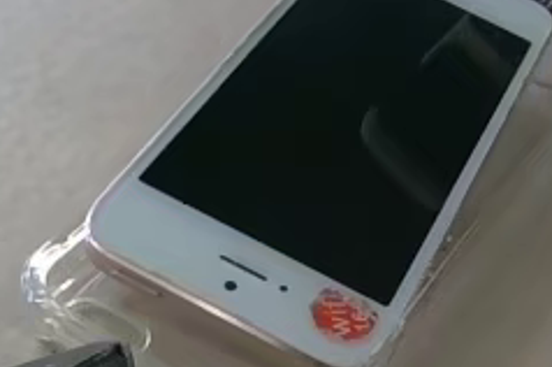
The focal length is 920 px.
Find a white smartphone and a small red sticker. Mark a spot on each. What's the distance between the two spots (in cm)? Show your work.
White smartphone: pixel (293, 200), depth ≈ 16.7 cm
Small red sticker: pixel (339, 317), depth ≈ 15.5 cm
Offset in the image plane ≈ 2.3 cm
Depth offset = 16.7 - 15.5 = 1.2 cm
Total distance = √(offset in the image plane² + depth offset²) = √(2.3² + 1.2²) = 2.6 cm
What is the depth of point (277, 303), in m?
0.15
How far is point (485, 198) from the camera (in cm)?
19.2
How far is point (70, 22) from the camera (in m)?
0.21
